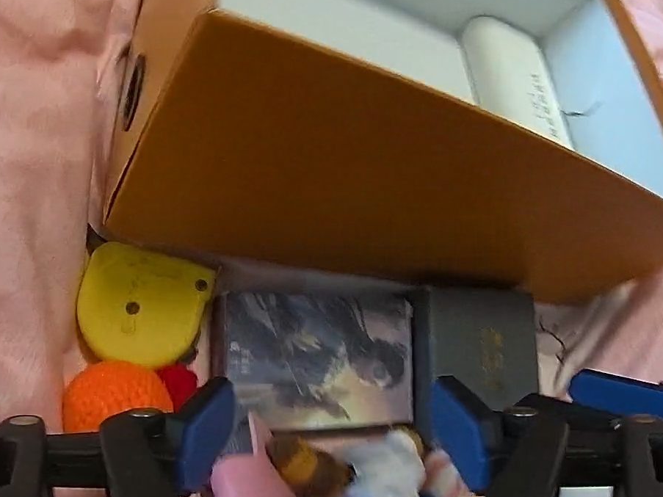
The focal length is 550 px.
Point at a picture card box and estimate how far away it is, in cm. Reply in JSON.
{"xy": [317, 356], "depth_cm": 22.8}
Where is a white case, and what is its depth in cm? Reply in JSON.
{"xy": [515, 77], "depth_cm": 35.4}
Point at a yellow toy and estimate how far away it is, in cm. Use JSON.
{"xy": [137, 312], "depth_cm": 20.4}
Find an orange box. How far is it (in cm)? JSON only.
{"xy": [405, 165], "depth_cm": 17.1}
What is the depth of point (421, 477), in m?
0.205
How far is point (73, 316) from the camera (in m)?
0.194
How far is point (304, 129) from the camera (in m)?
0.150
